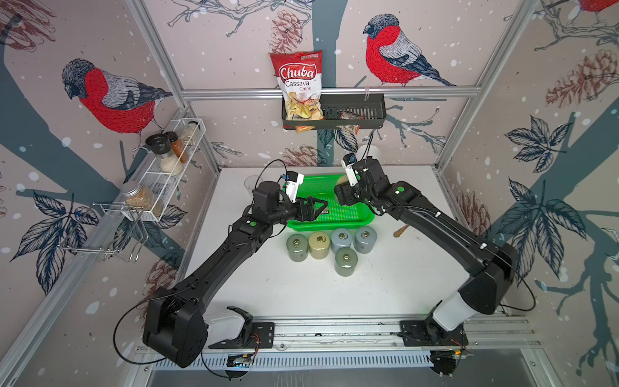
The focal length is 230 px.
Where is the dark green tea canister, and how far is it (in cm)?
(297, 244), 84.8 cm
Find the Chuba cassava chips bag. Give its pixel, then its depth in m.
(303, 101), 0.875 m
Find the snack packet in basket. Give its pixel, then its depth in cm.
(345, 115), 92.5 cm
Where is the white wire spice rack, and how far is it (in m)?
(188, 133), 0.854 m
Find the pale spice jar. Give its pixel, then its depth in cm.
(189, 134), 85.1 cm
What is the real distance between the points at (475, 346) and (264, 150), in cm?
112.2
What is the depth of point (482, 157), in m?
0.95
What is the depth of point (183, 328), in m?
0.39
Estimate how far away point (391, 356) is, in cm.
71.0
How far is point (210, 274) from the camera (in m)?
0.46
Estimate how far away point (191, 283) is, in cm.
43.4
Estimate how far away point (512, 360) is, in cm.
71.9
